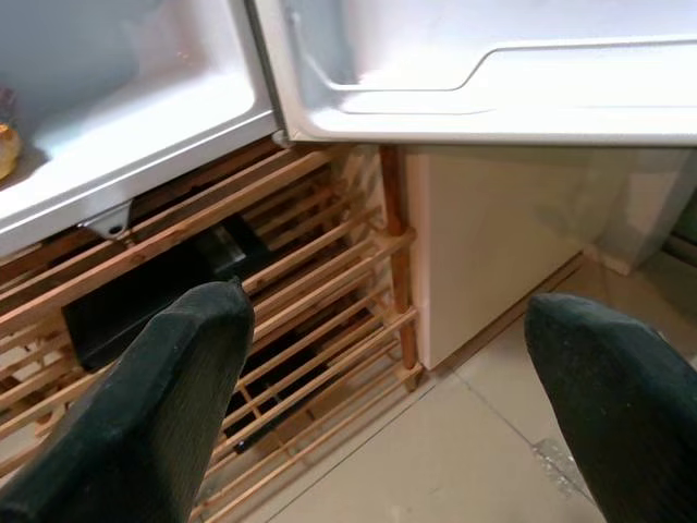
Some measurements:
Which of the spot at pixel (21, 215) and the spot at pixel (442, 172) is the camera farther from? spot at pixel (442, 172)
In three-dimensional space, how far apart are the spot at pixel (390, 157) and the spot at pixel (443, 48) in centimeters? 20.0
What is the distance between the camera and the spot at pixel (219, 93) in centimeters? 44.4
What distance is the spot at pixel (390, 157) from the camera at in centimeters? 50.4
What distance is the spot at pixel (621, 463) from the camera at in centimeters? 7.0
